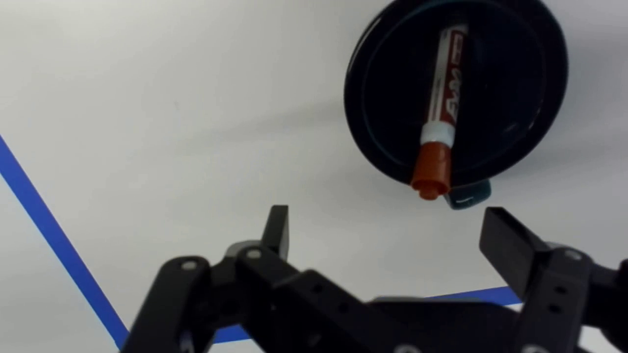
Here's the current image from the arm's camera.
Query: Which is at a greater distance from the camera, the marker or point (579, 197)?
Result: point (579, 197)
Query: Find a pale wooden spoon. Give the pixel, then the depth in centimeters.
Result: pale wooden spoon not found
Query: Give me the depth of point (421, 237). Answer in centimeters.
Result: approximately 31.6 centimetres
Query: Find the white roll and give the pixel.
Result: white roll not visible
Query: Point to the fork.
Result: not in frame
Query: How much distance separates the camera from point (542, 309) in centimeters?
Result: approximately 8.4 centimetres
